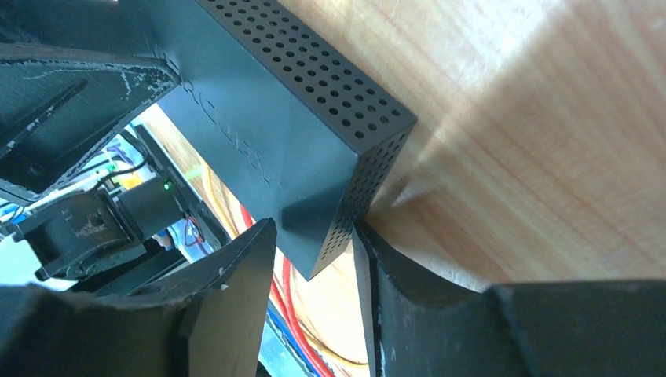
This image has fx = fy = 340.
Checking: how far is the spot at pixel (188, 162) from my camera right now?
0.34m
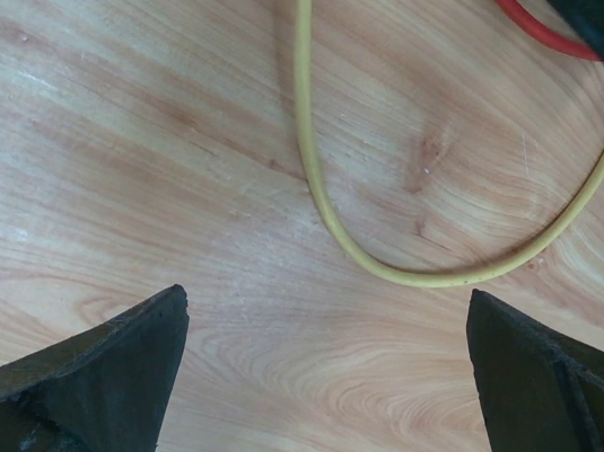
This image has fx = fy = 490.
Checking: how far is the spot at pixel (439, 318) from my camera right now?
0.24m
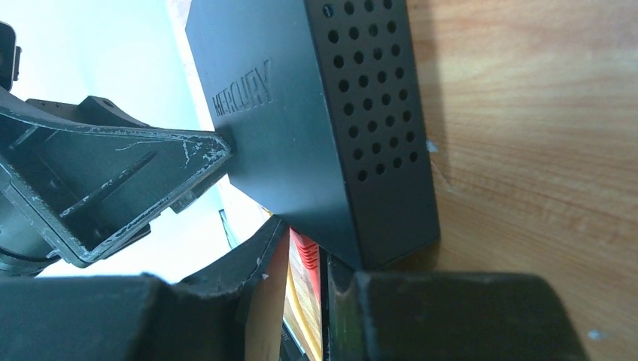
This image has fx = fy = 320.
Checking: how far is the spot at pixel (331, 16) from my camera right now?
0.07m
